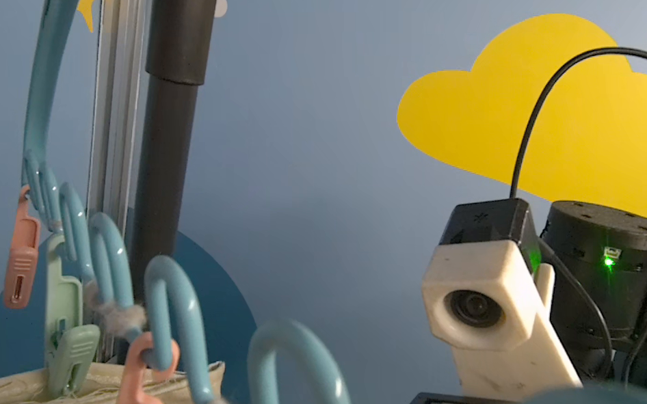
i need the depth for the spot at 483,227 Depth: 6.4 in.
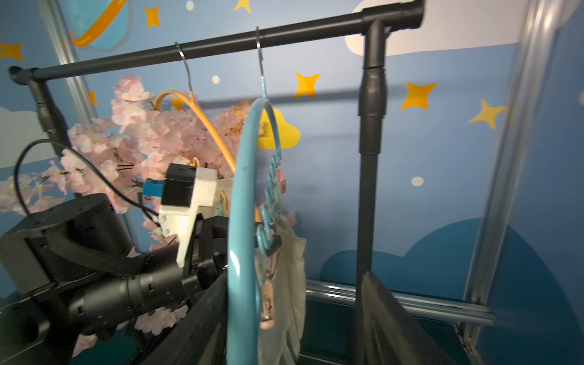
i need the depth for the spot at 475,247 Depth: 20.4 in.
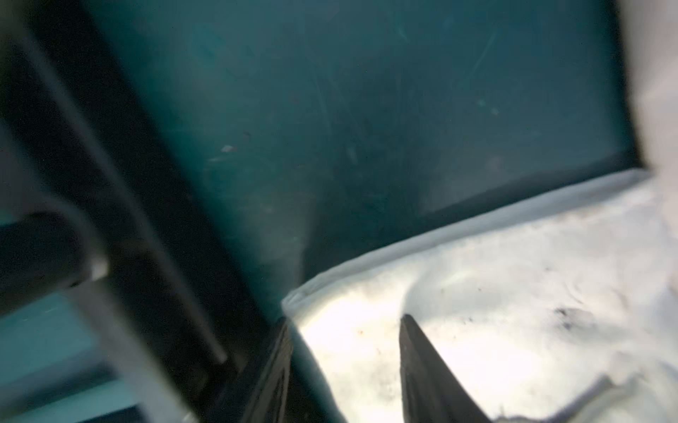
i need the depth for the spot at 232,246 Depth: 4.2 in.
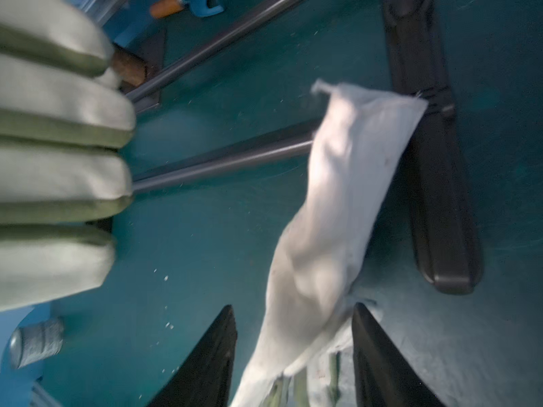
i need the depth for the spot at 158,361 Depth: 14.0 in.
